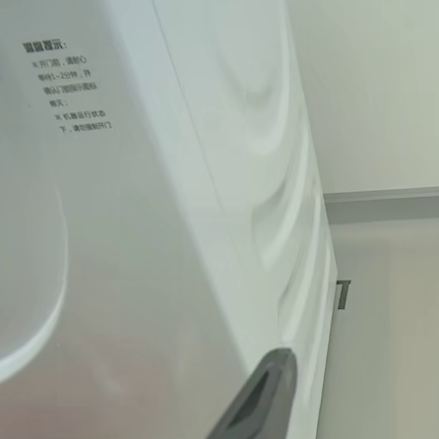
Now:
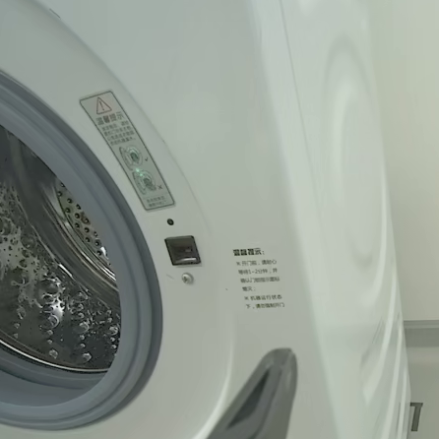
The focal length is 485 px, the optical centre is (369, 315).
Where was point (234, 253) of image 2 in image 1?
[26, 49]
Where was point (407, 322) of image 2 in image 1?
[329, 194]
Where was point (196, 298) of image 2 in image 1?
[1, 129]
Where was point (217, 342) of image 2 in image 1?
[43, 190]
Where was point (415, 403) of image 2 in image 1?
[342, 280]
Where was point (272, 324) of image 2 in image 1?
[100, 155]
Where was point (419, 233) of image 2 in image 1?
[340, 88]
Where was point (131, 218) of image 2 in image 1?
out of view
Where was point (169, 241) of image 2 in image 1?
out of view
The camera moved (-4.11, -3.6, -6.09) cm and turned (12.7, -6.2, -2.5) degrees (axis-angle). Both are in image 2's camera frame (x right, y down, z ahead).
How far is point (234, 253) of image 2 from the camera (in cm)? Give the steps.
Match in image 1: (26, 49)
Lens distortion: too large to triangulate
Depth by eye ≈ 32.0 cm
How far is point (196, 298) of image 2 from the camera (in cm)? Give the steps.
Match in image 1: (1, 129)
Lens distortion: too large to triangulate
Depth by eye ≈ 36.1 cm
